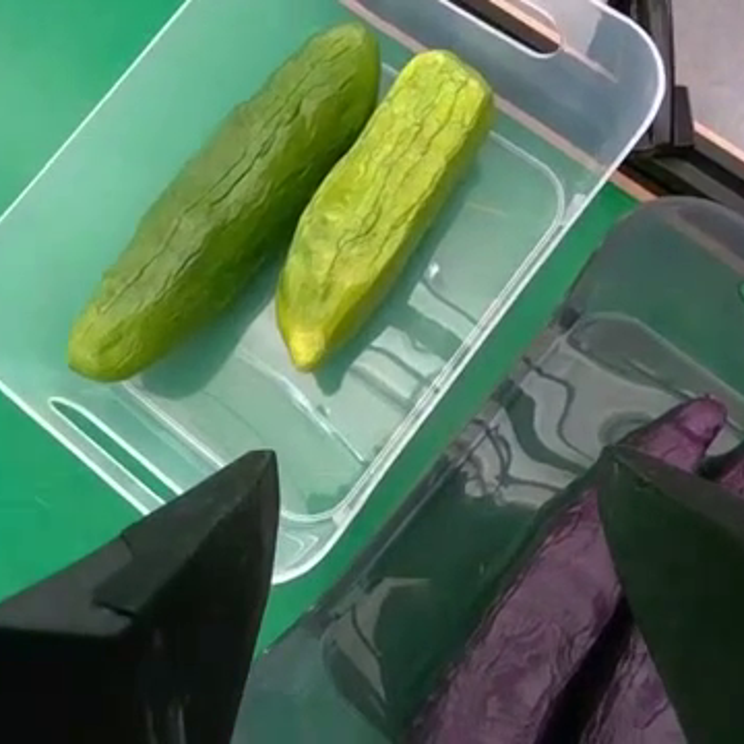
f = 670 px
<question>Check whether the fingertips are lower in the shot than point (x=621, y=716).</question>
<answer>no</answer>
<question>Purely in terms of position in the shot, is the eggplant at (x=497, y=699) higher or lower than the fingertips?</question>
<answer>lower</answer>
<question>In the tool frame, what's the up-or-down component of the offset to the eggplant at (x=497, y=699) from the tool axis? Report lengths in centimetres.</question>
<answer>10.3 down</answer>
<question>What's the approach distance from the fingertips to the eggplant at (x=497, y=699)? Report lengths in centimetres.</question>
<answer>5.2</answer>
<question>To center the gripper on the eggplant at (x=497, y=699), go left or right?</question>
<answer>right</answer>
